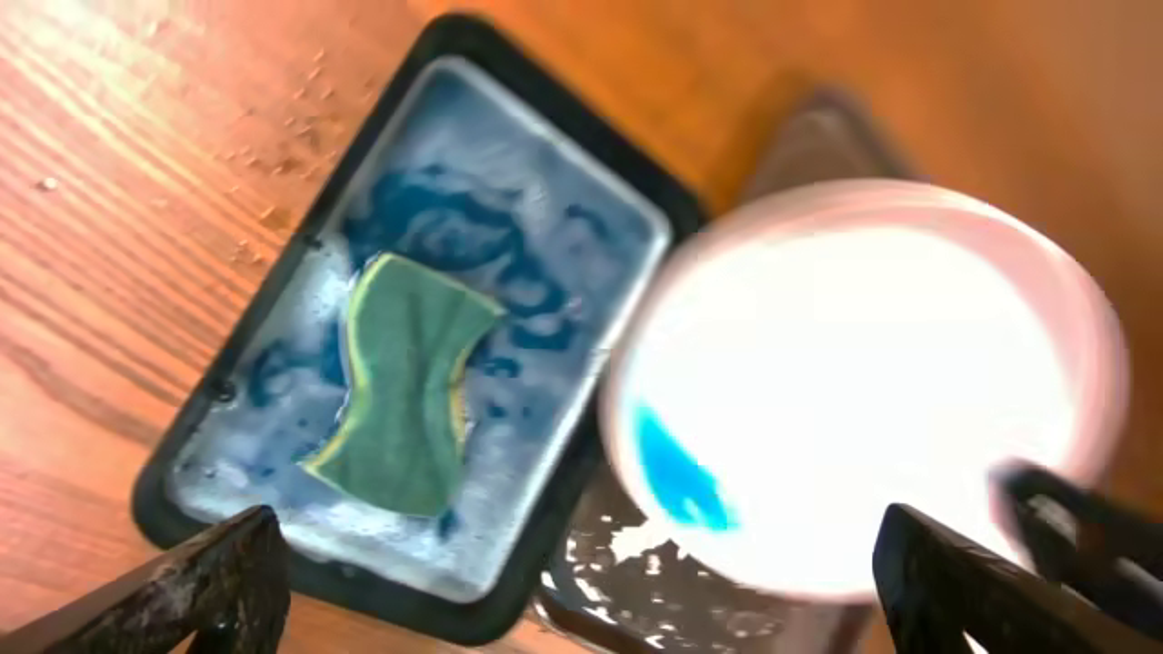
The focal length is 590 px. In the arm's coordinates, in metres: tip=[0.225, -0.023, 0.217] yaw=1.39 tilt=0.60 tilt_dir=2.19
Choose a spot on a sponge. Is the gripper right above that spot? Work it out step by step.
Sponge: at (404, 380)
Where the gripper would land: (393, 379)
Error right in the picture ≈ 0.005 m
Error up in the picture ≈ 0.000 m
Picture right, in the arm's axes = (cos(yaw), sin(yaw)) = (cos(1.39), sin(1.39)) = (0.180, 0.984)
Picture up, in the arm's axes = (-sin(yaw), cos(yaw)) = (-0.984, 0.180)
Move = error right * picture right + error up * picture up = 0.005 * (0.180, 0.984) + 0.000 * (-0.984, 0.180) = (0.001, 0.005) m
New position = tip + move = (0.225, -0.023) + (0.001, 0.005) = (0.226, -0.018) m
Length of the move = sqrt(0.001^2 + 0.005^2) = 0.005 m
Lined up (within 0.02 m)? 0.005 < 0.02, so yes
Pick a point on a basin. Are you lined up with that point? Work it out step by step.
Basin: at (544, 217)
Where the gripper would land: (393, 379)
Error right in the picture ≈ 0.085 m
Error up in the picture ≈ 0.087 m
Picture right, in the arm's axes = (cos(yaw), sin(yaw)) = (cos(1.39), sin(1.39)) = (0.180, 0.984)
Picture up, in the arm's axes = (-sin(yaw), cos(yaw)) = (-0.984, 0.180)
Move = error right * picture right + error up * picture up = 0.085 * (0.180, 0.984) + 0.087 * (-0.984, 0.180) = (-0.070, 0.099) m
New position = tip + move = (0.225, -0.023) + (-0.070, 0.099) = (0.155, 0.076) m
Length of the move = sqrt((-0.070)^2 + 0.099^2) = 0.121 m
Lined up (within 0.02 m)? 0.121 >= 0.02, so no
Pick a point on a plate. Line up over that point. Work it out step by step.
Plate: at (873, 364)
Where the gripper would land: (393, 379)
Error right in the picture ≈ 0.170 m
Error up in the picture ≈ 0.015 m
Picture right, in the arm's axes = (cos(yaw), sin(yaw)) = (cos(1.39), sin(1.39)) = (0.180, 0.984)
Picture up, in the arm's axes = (-sin(yaw), cos(yaw)) = (-0.984, 0.180)
Move = error right * picture right + error up * picture up = 0.170 * (0.180, 0.984) + 0.015 * (-0.984, 0.180) = (0.016, 0.170) m
New position = tip + move = (0.225, -0.023) + (0.016, 0.170) = (0.241, 0.147) m
Length of the move = sqrt(0.016^2 + 0.170^2) = 0.171 m
Lined up to begin with (within 0.02 m)? 0.171 >= 0.02, so no
